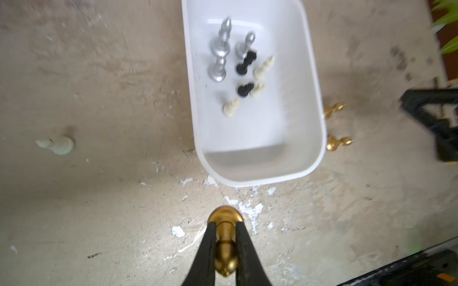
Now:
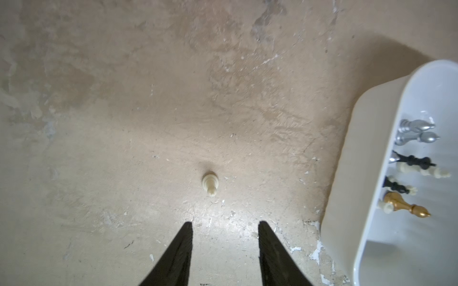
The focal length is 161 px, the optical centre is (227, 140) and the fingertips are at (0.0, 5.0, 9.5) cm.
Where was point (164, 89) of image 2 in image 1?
out of view
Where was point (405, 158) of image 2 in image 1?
[243, 62]
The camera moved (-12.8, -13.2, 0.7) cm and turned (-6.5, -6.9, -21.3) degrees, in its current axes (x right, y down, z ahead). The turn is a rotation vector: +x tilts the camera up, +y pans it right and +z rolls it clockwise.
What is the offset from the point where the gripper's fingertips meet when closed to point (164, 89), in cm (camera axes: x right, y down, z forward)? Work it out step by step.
Same point in image 1: out of view, so can't triangulate
Estimated depth ≈ 18.1 cm
Right of the camera ≈ -7.0 cm
Down from the camera ≈ -5.4 cm
From the fingertips = (right, down, depth) - fingertips = (-7.0, -5.4, 18.1) - (0.0, 5.0, 9.5) = (-7.0, -10.4, 8.6) cm
Is that point where the fingertips would close? no
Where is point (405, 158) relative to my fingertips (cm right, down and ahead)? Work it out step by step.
Same point in image 1: (243, 62)
Lens distortion: small
Without the rotation = (243, 62) rotated by (6.5, 6.9, 21.3) degrees = (298, 52)
Disparity in x = 298 - 405 = -107 px
Pixels from centre = 298 - 227 = 71 px
Depth = (focal length * move right - pixels from centre * move ahead) / disparity = (161 * (-12.8) - 71 * 0.7) / (-107) = (-2060.8 - 49.7) / (-107) = -2110.5 / (-107) = 19.7 cm
Right of the camera ≈ 21.9 cm
Down from the camera ≈ 2.1 cm
From the fingertips = (right, down, depth) - fingertips = (21.9, 2.1, 19.7) - (0.0, 5.0, 9.5) = (21.9, -2.9, 10.2) cm
Is that point where the fingertips would close? no
